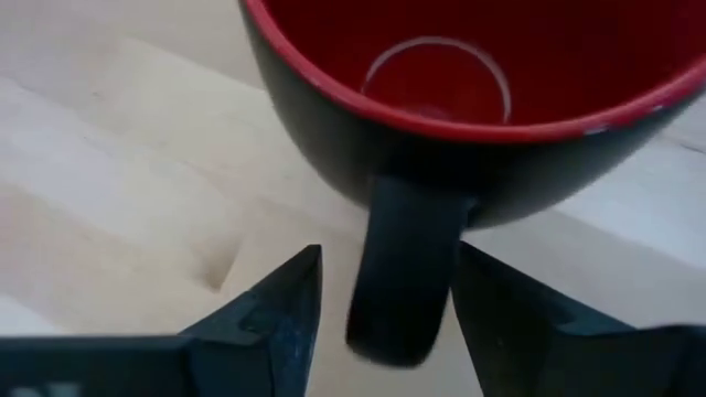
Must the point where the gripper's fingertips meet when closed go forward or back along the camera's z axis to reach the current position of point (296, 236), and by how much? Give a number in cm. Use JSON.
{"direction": "forward", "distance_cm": 5.1}

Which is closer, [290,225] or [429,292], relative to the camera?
[429,292]

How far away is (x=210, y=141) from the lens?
0.171 meters

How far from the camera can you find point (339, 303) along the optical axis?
155 millimetres

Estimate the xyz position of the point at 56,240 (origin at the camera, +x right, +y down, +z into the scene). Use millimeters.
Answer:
(-146, 20, 174)

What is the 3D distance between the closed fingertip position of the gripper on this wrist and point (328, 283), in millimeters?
55

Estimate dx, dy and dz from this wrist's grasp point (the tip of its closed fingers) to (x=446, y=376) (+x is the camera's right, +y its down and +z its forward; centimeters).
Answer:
(2.8, 5.4, 3.7)

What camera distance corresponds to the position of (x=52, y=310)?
6.69 inches

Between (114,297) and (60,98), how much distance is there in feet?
0.353

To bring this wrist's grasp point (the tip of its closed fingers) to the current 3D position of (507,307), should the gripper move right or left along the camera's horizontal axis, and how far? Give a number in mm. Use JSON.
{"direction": "right", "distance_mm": 21}

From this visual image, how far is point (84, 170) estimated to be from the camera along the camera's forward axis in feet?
0.582

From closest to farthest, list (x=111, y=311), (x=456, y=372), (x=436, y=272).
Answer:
(x=436, y=272), (x=456, y=372), (x=111, y=311)

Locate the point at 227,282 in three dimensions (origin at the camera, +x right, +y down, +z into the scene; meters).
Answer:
(-0.057, 0.038, 0.162)

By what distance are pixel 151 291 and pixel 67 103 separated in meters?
0.109

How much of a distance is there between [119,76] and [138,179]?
0.056m

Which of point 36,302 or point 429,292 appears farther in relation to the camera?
point 36,302

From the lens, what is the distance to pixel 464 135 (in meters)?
0.054

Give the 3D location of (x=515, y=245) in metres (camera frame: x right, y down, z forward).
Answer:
(0.068, 0.019, 0.149)

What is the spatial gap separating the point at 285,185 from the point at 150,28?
112mm

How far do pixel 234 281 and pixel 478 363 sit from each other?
112mm

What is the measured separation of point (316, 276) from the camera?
8.7 cm

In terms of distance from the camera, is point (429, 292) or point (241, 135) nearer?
point (429, 292)

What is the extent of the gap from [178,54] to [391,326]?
17.5cm

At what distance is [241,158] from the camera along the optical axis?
0.553 ft

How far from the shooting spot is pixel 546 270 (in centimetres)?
14.6

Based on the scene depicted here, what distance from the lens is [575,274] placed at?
145 millimetres

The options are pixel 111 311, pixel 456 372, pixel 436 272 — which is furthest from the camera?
pixel 111 311
